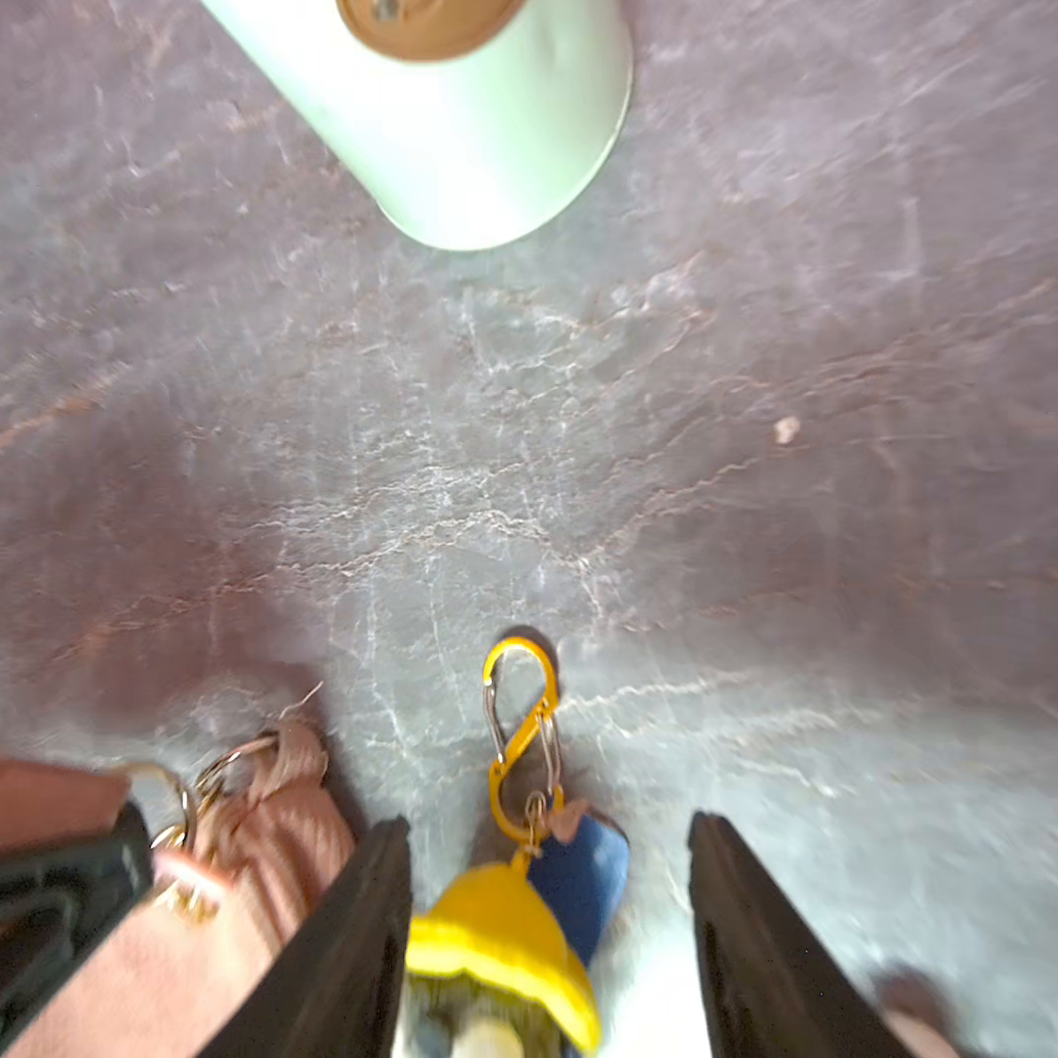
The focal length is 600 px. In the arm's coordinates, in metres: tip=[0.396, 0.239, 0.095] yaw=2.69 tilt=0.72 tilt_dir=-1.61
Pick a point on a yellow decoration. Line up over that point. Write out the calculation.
Yellow decoration: pixel (490, 934)
Where the gripper would land: (640, 758)
Gap right in the image ≈ -0.027 m
Gap up in the image ≈ -0.031 m
Image right, in the arm's axes = (cos(yaw), sin(yaw)) = (cos(2.69), sin(2.69)) = (-0.900, 0.436)
Image up, in the arm's axes = (-sin(yaw), cos(yaw)) = (-0.436, -0.900)
Move = gap right × image right + gap up × image up = -0.027 × (-0.900, 0.436) + (-0.031) × (-0.436, -0.900) = (0.038, 0.016) m
Goal = tip + move = (0.396, 0.239) + (0.038, 0.016) = (0.434, 0.255) m
Length of the move = √(0.038² + 0.016²) = 0.041 m
Lined up to begin with (within 0.02 m)? 0.041 ≥ 0.02, so no
